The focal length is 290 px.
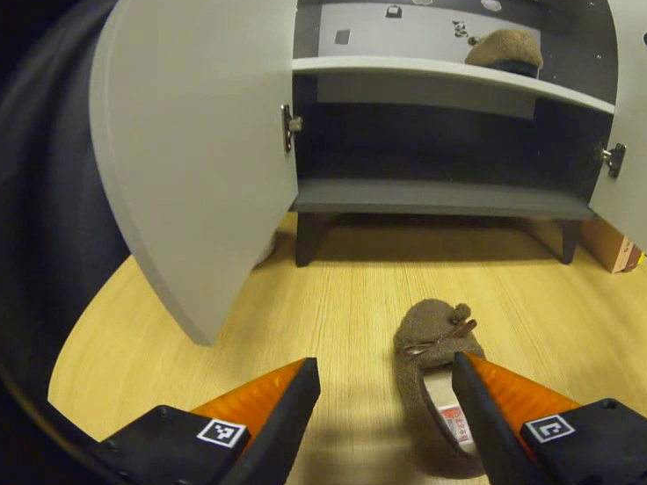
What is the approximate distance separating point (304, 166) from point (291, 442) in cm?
47.4

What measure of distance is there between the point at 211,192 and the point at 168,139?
5.9 cm

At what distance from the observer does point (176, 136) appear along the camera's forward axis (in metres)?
0.135

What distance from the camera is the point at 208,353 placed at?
1.003ft

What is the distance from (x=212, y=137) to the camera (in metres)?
0.171

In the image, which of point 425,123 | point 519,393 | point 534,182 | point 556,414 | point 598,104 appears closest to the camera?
point 556,414

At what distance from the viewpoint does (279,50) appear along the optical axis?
24.2 centimetres

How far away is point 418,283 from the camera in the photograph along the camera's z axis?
0.391m

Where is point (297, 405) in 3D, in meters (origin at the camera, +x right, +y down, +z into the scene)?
(-0.016, 0.083, 0.107)

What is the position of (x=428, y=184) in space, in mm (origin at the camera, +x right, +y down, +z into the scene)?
(161, -105, 407)

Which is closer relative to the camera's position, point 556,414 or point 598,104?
point 556,414

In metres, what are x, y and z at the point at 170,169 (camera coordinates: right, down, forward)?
(-0.088, -0.044, 0.136)

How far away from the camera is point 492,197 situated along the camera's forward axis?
14.02 inches

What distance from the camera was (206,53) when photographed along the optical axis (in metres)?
0.132

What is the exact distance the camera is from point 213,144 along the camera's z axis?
0.174 metres

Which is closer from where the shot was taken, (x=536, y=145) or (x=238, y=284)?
(x=238, y=284)

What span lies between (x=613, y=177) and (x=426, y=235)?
35.8cm

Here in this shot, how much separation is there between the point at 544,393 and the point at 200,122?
9.72 inches

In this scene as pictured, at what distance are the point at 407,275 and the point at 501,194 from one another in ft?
0.681

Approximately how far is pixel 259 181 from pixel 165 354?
0.916 feet

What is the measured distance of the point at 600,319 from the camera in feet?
0.817

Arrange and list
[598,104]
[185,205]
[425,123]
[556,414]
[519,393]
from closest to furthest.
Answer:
[556,414]
[519,393]
[185,205]
[598,104]
[425,123]
